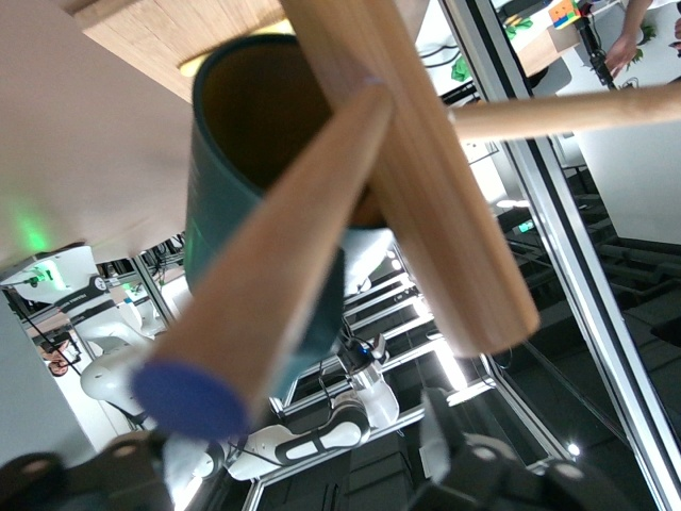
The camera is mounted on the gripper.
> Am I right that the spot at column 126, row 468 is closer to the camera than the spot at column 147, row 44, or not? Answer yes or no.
Yes
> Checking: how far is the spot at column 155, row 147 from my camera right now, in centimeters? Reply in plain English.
The distance between the lens and the spot at column 155, row 147 is 69.9 cm.
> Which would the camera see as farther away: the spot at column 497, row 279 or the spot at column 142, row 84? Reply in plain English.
Comparing the spot at column 497, row 279 with the spot at column 142, row 84, the object at greater depth is the spot at column 142, row 84.
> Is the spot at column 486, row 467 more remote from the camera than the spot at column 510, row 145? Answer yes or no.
No
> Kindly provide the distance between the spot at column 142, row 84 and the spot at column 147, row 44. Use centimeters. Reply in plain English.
The vector from the spot at column 142, row 84 to the spot at column 147, row 44 has a length of 10.9 cm.
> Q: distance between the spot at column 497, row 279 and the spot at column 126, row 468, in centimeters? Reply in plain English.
The spot at column 126, row 468 lies at a distance from the spot at column 497, row 279 of about 10.0 cm.
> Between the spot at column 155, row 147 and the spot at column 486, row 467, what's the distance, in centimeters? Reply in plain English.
The vector from the spot at column 155, row 147 to the spot at column 486, row 467 has a length of 73.6 cm.
